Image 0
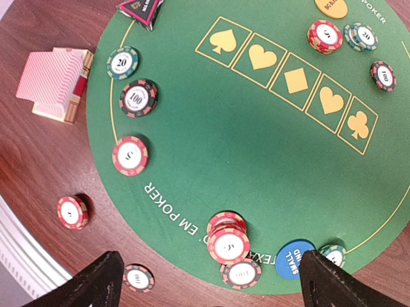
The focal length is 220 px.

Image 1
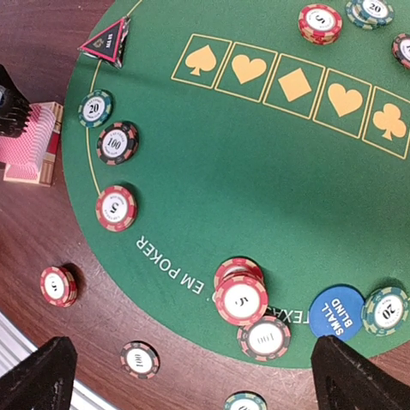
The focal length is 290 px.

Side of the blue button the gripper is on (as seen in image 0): left
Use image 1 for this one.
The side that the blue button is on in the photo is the right.
